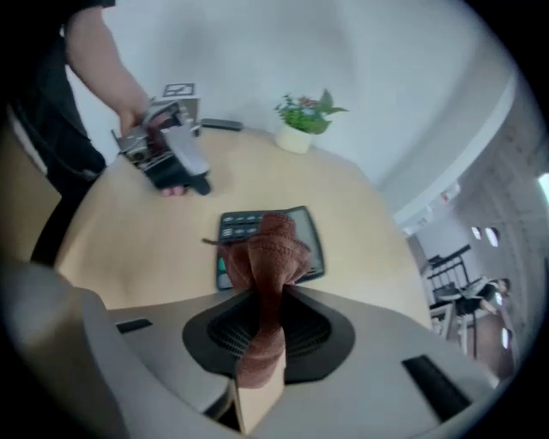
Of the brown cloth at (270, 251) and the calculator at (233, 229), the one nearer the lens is the brown cloth.
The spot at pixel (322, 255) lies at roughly 168 mm from the camera.
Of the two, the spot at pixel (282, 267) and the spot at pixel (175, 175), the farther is the spot at pixel (175, 175).
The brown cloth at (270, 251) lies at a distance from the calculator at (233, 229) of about 94 mm.
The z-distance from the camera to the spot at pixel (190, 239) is 162 mm.
